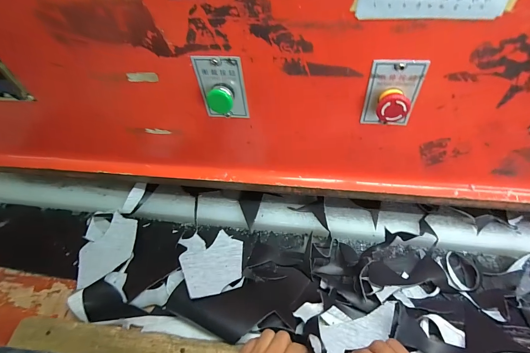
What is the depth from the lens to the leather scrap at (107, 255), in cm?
51.2
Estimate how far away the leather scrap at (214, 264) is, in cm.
48.8
